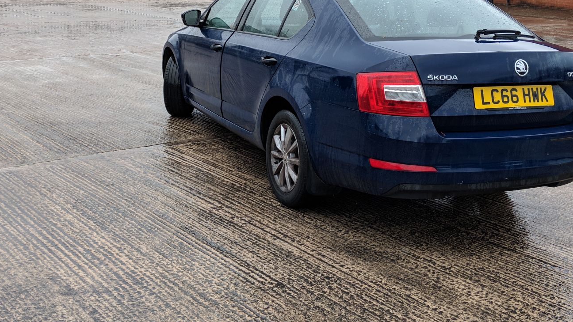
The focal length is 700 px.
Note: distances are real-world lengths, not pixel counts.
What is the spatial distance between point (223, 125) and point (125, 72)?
405 centimetres

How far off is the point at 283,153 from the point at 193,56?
1.88m

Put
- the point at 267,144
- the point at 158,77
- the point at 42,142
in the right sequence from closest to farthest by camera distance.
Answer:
the point at 267,144
the point at 42,142
the point at 158,77

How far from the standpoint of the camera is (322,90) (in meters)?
4.01

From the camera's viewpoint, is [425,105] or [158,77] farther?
[158,77]

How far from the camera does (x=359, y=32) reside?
13.4ft

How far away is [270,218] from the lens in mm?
4312

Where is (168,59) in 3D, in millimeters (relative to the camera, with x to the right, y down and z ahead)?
(-1137, -974, 6701)

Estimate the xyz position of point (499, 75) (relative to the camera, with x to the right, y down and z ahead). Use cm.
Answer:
(113, -45, 370)

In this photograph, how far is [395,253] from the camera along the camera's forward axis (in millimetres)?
3876

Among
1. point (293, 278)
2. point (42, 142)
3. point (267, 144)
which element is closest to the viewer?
point (293, 278)

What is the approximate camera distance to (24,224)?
4087 mm

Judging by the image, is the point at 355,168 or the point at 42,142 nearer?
the point at 355,168

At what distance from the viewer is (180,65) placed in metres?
6.33

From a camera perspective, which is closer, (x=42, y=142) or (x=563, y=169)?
(x=563, y=169)

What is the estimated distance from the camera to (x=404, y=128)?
3.63 m

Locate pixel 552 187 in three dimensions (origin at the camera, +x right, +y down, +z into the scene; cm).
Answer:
(161, 16, 426)

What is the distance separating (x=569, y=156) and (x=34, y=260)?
2.96 meters

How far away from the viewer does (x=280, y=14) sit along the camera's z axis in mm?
4811

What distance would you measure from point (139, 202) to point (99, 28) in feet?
33.6

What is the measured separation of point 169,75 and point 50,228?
2809 millimetres

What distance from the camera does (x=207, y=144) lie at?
19.5 feet

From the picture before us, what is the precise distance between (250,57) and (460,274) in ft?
7.03
